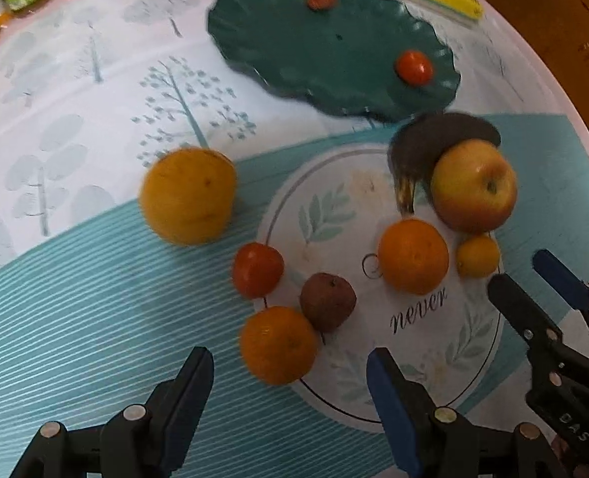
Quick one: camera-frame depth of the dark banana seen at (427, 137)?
Looks like 20.1 cm.
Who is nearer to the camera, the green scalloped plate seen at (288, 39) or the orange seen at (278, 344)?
The orange is the nearer one.
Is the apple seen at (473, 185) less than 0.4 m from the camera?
Yep.
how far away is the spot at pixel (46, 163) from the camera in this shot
17.3 cm or so.
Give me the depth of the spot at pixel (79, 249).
The camera is 16.2 cm from the spot at pixel (79, 249).
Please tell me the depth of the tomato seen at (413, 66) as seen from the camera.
22.7 cm, roughly.
